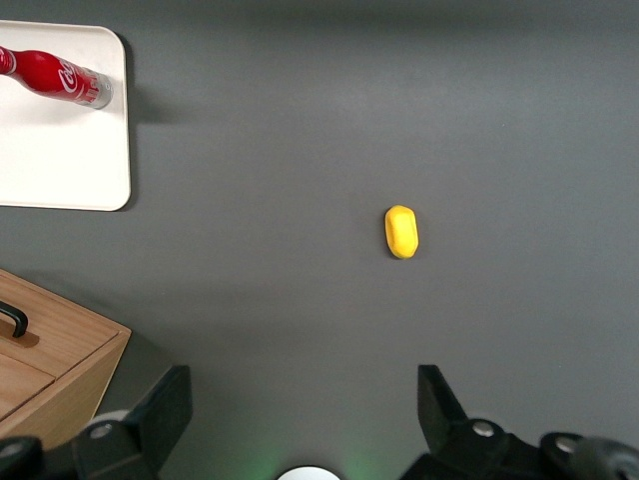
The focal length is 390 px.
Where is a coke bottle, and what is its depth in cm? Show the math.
Pixel: (52, 77)
Edges: (48, 96), (60, 58)
Apparent size = sqrt((60 - 48)**2 + (96 - 58)**2) = 40 px
Physical size ~ 4.9 cm
Distance from the camera = focal length * physical size / apparent size = 390 * 4.9 / 40 = 47.8 cm
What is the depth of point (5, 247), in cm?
61.7
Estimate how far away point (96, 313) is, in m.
0.637
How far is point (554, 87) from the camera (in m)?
0.581
